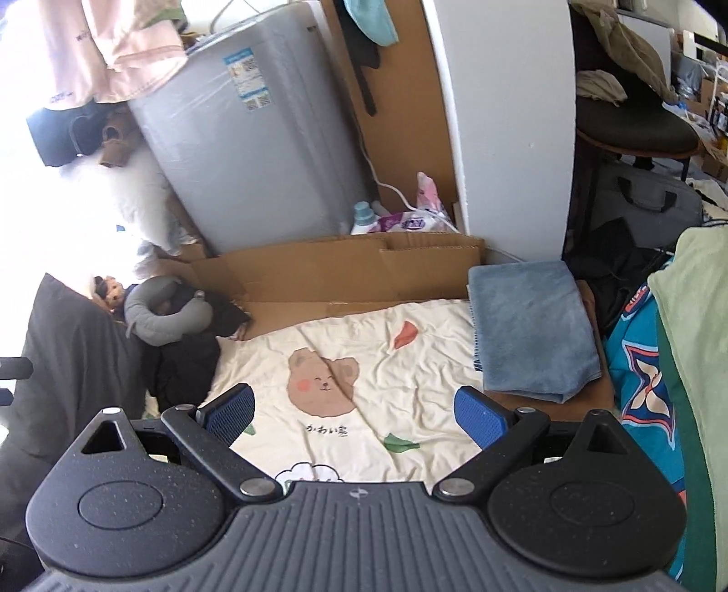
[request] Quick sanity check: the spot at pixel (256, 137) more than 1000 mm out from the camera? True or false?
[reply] False
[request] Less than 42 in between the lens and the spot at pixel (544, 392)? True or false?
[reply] True
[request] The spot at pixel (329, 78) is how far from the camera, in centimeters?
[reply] 74.2 cm
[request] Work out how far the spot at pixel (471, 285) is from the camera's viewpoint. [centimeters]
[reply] 69.0 cm
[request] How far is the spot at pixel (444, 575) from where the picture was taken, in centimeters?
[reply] 3.8 cm
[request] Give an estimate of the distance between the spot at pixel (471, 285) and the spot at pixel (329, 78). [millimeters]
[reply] 640 mm
